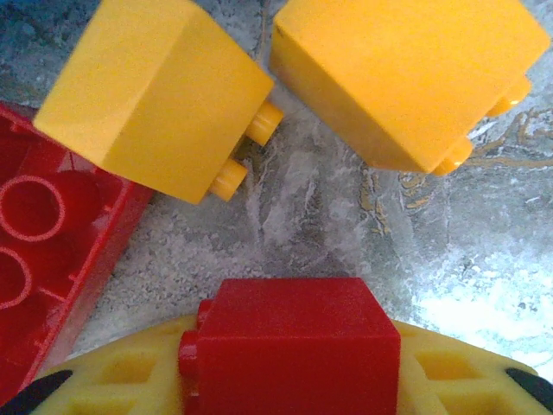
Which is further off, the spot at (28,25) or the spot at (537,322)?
The spot at (537,322) is further away.
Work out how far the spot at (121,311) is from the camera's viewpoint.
About 9.3 cm.
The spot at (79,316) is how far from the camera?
That's 8.2 cm.
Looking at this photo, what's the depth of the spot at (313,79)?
The depth is 6.6 cm.
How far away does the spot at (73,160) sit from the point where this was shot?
About 8.4 cm.
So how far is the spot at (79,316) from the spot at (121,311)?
~1.2 cm
